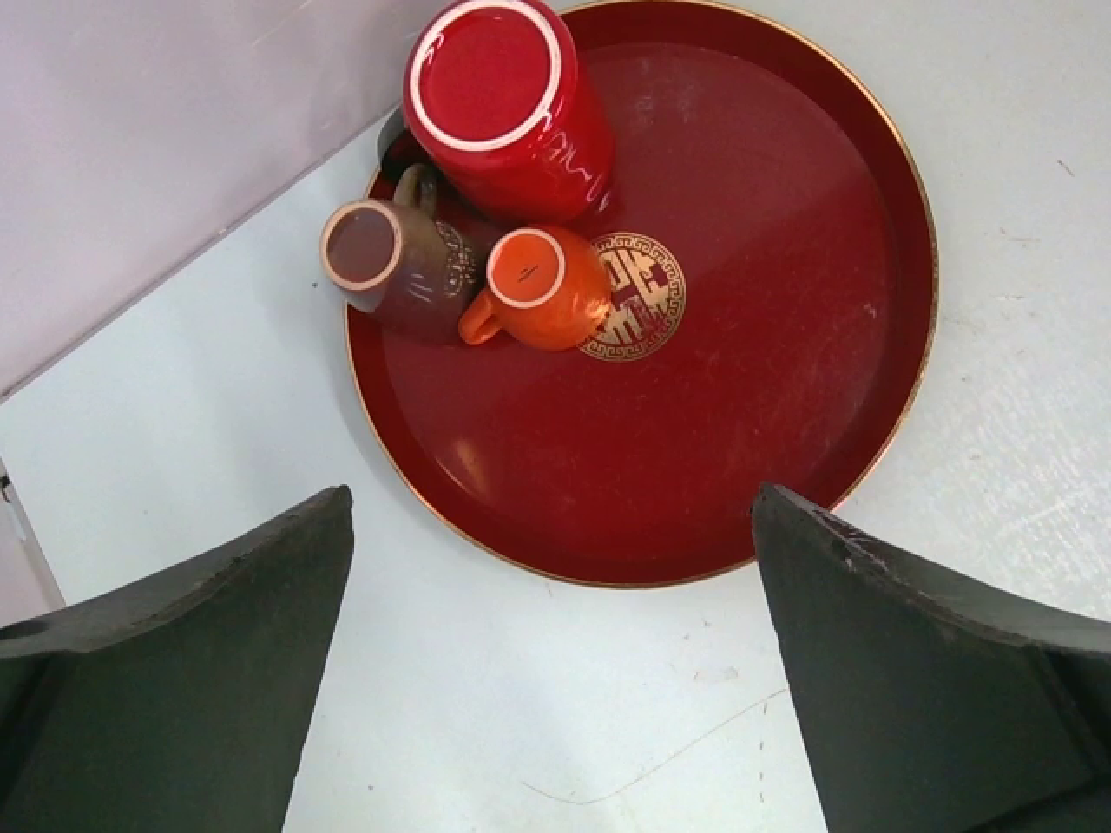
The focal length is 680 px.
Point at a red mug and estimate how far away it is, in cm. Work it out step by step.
Pixel: (504, 108)
Endpoints: (426, 149), (587, 79)
Span in the image = sqrt((587 - 426)**2 + (149 - 79)**2) = 176 px
Physical span ~ 7.8 cm
Depth = focal length * physical span / span in the image = 680 * 7.8 / 176 = 30.1 cm
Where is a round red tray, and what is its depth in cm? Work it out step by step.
Pixel: (766, 229)
Endpoints: (489, 550), (846, 69)
Span in the image = sqrt((846 - 489)**2 + (550 - 69)**2) = 599 px
Physical span ~ 29.7 cm
Depth = focal length * physical span / span in the image = 680 * 29.7 / 599 = 33.7 cm
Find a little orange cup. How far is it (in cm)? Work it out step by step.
Pixel: (545, 294)
Endpoints: (532, 347), (541, 225)
Span in the image = sqrt((541 - 532)**2 + (347 - 225)**2) = 122 px
Physical span ~ 6.3 cm
Depth = focal length * physical span / span in the image = 680 * 6.3 / 122 = 35.1 cm
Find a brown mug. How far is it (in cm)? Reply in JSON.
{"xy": [403, 268], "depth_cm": 30.6}
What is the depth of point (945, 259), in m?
0.334
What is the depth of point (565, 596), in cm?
37.2
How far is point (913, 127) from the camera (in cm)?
33.9
